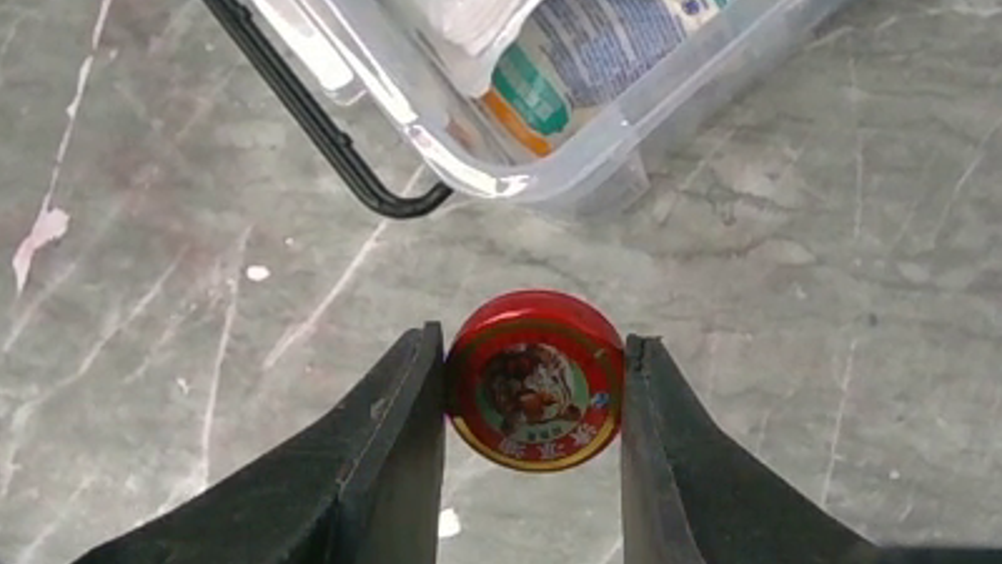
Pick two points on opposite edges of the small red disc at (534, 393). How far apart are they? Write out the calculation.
Physical size ≈ 2.6 cm
Edge pixels: (534, 292), (534, 470)
Size in the image = 470 - 292 = 178 px
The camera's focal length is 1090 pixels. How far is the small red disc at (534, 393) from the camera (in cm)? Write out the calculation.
Distance = focal length · physical size / size in the image = 1090 · 2.6 / 178 = 15.9 cm
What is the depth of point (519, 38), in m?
0.321
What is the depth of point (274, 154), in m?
0.377
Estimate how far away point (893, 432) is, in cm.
34.2
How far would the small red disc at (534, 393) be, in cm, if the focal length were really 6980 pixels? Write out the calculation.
Distance = focal length · physical size / size in the image = 6980 · 2.6 / 178 = 102.0 cm
